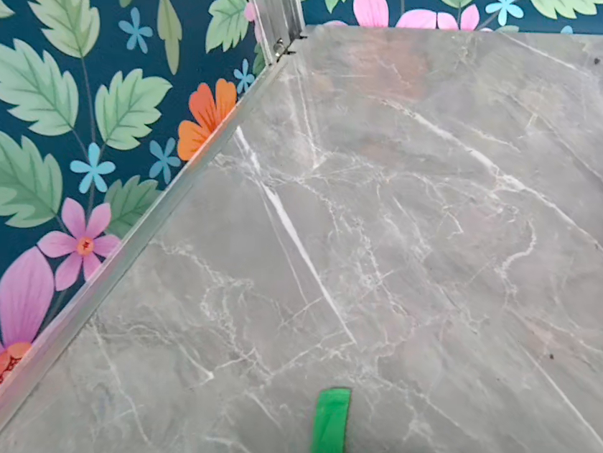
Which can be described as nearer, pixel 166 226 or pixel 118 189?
pixel 166 226

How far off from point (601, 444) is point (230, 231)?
219 mm

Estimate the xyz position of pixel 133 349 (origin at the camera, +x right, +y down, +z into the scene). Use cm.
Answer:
(-8.3, 5.9, 25.8)

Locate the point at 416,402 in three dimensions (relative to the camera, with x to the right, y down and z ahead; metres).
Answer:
(0.050, 0.071, 0.198)

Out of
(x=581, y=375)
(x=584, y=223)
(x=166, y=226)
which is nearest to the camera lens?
(x=581, y=375)

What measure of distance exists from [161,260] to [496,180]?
0.667ft

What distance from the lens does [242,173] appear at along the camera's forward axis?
0.339 meters

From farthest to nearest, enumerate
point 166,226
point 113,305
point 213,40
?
point 213,40 → point 166,226 → point 113,305

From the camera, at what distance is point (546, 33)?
0.388 meters

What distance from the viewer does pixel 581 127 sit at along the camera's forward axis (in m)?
0.294

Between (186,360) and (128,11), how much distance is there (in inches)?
9.15

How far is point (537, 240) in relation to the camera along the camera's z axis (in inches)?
9.44

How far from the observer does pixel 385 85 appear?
38.1 cm

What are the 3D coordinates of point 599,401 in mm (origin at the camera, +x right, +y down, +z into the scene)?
(121, 67, 177)

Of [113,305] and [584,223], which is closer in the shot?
[584,223]

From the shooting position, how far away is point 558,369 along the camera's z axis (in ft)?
0.624

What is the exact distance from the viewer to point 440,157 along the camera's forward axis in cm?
30.5

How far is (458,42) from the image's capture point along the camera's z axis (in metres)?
0.407

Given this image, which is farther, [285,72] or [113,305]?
[285,72]

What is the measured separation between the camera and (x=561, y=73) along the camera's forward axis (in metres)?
0.343

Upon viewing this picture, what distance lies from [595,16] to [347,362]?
1.175 feet

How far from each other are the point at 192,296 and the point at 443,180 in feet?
0.519

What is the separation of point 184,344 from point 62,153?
0.154 meters
